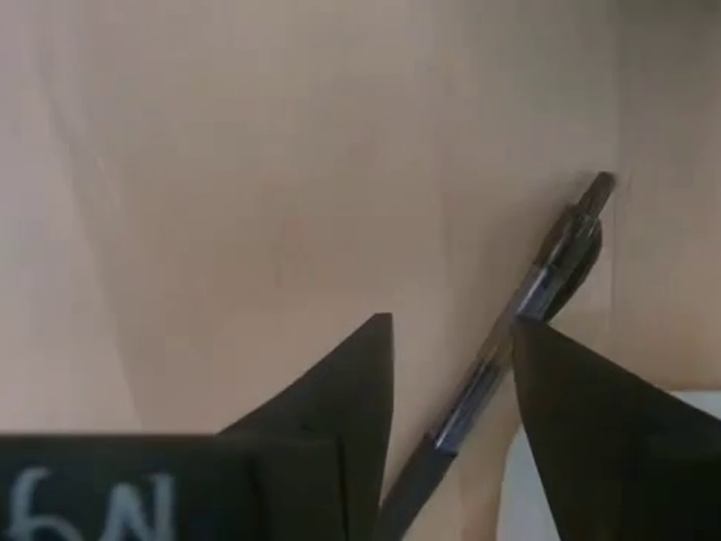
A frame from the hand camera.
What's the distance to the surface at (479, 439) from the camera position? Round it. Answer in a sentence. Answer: The estimated depth of the surface at (479, 439) from the camera is 0.15 metres.
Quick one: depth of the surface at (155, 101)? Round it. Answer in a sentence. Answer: Relative to the camera, the surface at (155, 101) sits at a depth of 0.12 metres.
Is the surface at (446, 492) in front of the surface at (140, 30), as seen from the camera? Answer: no
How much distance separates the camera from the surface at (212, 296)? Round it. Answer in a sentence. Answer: The distance from the camera to the surface at (212, 296) is 0.13 metres.
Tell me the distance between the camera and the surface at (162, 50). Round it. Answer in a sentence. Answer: Along the camera's viewing axis, the surface at (162, 50) is 0.12 metres out.
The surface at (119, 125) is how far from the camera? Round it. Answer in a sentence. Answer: From where the picture was taken, the surface at (119, 125) is about 0.12 metres away.
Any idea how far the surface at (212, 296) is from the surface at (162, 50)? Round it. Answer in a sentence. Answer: The direct distance between the surface at (212, 296) and the surface at (162, 50) works out to 0.06 metres.
